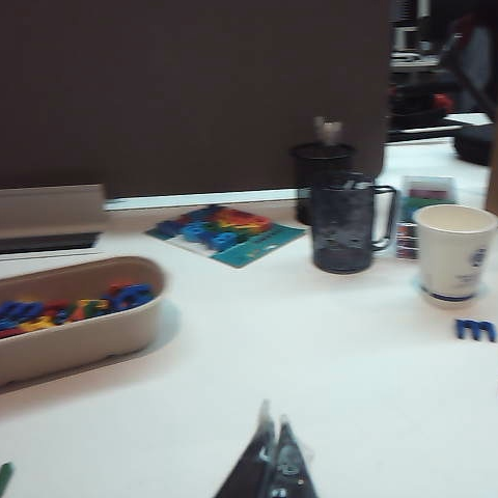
> Would cropping away the left half of this picture keep the paper cup in view?
yes
> Is the paper cup neither right of the centre nor in the exact middle of the photo?
no
